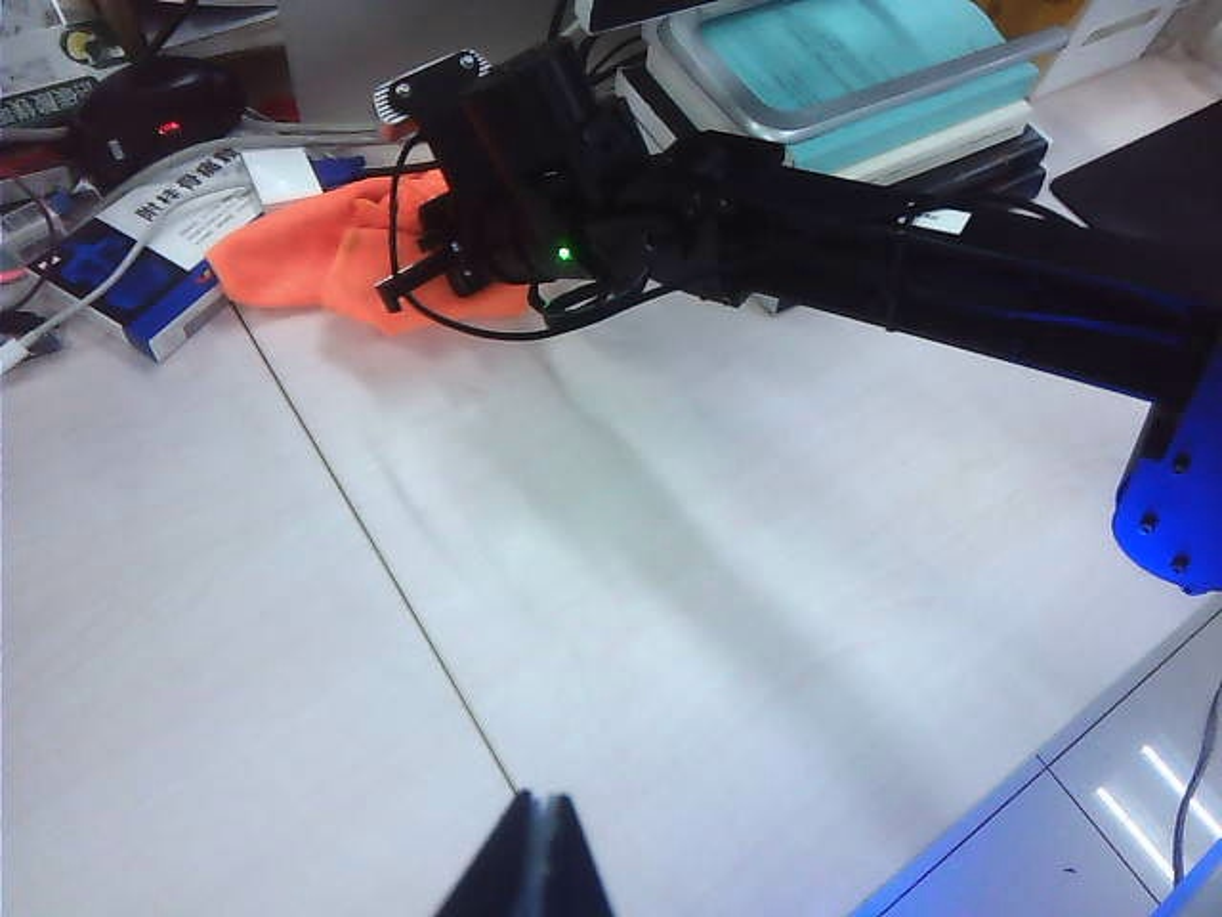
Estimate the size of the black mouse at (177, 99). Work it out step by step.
Real span ≈ 10.9 cm
Endpoints: (74, 147), (234, 74)
Span in pixels = √((234 − 74)² + (147 − 74)²) = 176 px
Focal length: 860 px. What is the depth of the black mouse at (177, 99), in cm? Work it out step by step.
Depth = focal length × real span ÷ span in pixels = 860 × 10.9 ÷ 176 = 53.3 cm
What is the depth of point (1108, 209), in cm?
74.5
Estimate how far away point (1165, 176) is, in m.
0.777
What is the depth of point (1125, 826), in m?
1.201
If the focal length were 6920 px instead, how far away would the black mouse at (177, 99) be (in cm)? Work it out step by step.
Depth = focal length × real span ÷ span in pixels = 6920 × 10.9 ÷ 176 = 428.6 cm
